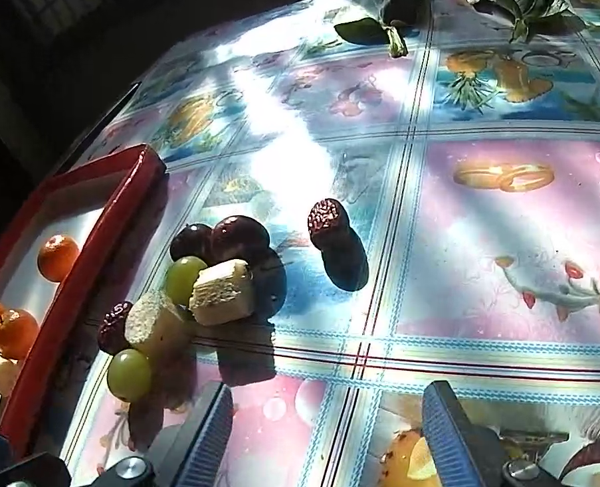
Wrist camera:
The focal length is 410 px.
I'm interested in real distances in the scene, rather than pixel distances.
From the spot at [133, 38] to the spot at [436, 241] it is 1651 mm.
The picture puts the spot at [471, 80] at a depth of 256 mm.
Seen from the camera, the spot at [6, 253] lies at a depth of 346 mm.
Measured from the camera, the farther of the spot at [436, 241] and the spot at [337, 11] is the spot at [337, 11].
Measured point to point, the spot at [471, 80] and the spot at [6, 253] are 450 mm apart.
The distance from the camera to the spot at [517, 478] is 64 mm.
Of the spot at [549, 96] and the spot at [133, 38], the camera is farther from the spot at [133, 38].
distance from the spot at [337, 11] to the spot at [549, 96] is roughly 306 mm
